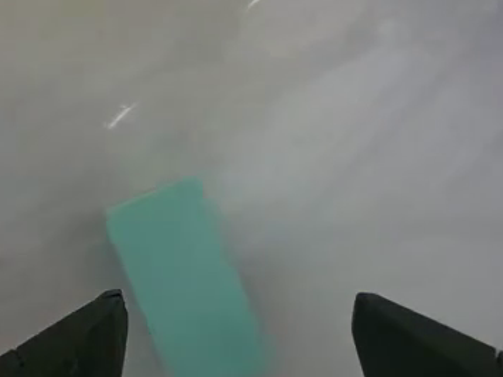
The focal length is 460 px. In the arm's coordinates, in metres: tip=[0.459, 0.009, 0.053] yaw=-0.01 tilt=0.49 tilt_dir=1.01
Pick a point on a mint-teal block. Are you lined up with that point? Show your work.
Mint-teal block: at (163, 233)
Where the gripper would land: (218, 303)
Error right in the picture ≈ -0.016 m
Error up in the picture ≈ 0.020 m
Picture right, in the arm's axes = (cos(yaw), sin(yaw)) = (cos(-0.01), sin(-0.01)) = (1.000, -0.010)
Picture up, in the arm's axes = (-sin(yaw), cos(yaw)) = (0.010, 1.000)
Move = error right × picture right + error up × picture up = -0.016 × (1.000, -0.010) + 0.020 × (0.010, 1.000) = (-0.016, 0.020) m
New position = tip + move = (0.459, 0.009) + (-0.016, 0.020) = (0.443, 0.029) m
Distance to move = √((-0.016)² + 0.020²) = 0.026 m
Lined up (within 0.02 m)? 0.026 ≥ 0.02, so no
